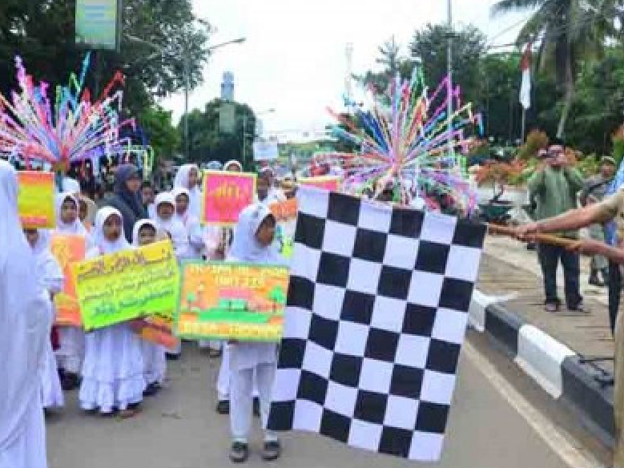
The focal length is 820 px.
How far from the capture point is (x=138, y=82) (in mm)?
35635

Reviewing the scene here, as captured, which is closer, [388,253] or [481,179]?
[388,253]

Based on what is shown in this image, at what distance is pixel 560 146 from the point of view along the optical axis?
30.6 ft

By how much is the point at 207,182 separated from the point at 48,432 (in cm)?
317

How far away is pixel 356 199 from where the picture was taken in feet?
13.5

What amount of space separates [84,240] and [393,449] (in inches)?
135

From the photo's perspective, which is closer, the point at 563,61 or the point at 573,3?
the point at 573,3

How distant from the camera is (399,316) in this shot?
412 centimetres

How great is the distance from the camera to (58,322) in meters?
6.28

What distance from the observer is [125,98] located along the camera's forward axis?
33.5 metres

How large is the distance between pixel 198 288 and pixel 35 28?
23.8m

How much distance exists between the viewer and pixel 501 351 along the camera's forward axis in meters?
8.30

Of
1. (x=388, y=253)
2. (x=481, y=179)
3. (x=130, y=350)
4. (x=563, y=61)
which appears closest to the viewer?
(x=388, y=253)

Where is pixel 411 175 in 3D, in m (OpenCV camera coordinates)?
(0.65, -0.38, 5.34)

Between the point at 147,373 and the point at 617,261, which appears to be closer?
the point at 617,261

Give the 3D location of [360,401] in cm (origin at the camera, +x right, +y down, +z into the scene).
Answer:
(24, 84, 418)

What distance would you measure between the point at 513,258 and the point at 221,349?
9.42m

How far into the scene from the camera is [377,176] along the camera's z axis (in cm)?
536

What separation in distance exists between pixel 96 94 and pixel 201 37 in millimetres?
22959

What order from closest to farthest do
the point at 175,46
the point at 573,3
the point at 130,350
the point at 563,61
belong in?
the point at 130,350, the point at 573,3, the point at 563,61, the point at 175,46

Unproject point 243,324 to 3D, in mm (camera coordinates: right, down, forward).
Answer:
(-425, 562, 5119)

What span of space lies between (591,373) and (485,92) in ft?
154

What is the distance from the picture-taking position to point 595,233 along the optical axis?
35.3ft
